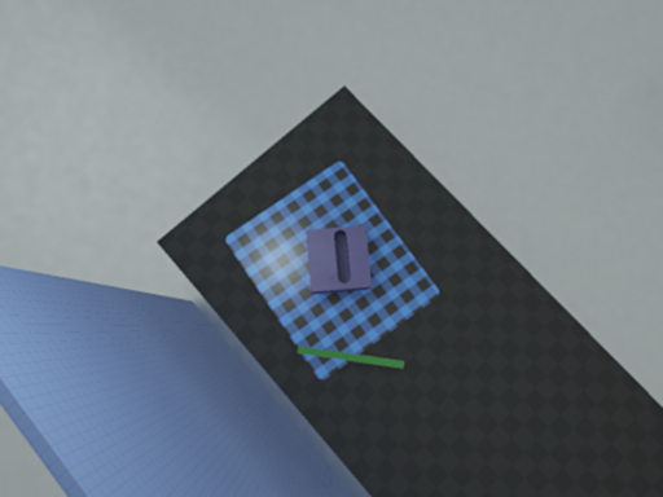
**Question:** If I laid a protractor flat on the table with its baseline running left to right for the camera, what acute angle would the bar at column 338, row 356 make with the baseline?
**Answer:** 8 deg.

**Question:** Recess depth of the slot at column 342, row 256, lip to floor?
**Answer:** 0.047 m.

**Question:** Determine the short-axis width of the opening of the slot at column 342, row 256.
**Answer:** 0.032 m.

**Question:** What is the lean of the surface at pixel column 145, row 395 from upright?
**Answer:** 0 deg.

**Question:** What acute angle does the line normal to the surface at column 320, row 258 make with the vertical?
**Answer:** 0 deg.

